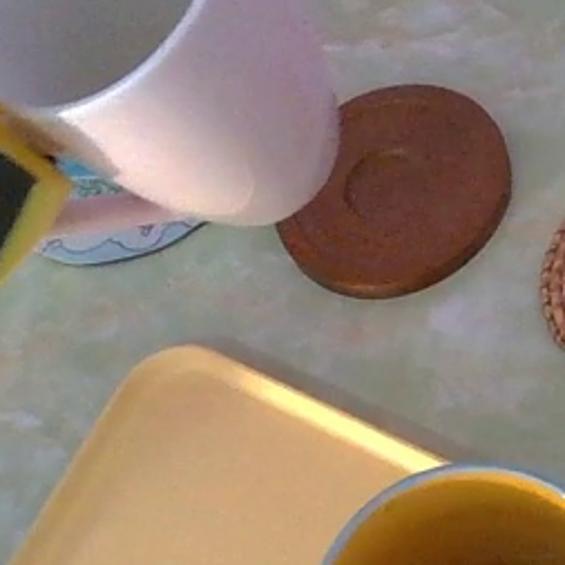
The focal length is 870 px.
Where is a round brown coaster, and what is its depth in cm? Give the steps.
Pixel: (400, 188)
Endpoints: (349, 296), (460, 91)
Size in the image = sqrt((460 - 349)^2 + (296 - 91)^2) = 233 px
Real size: about 11.1 cm
Depth = focal length * real size / size in the image = 870 * 11.1 / 233 = 41.4 cm
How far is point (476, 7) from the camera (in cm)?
43.1
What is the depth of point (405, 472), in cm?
34.7
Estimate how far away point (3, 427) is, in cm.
43.3
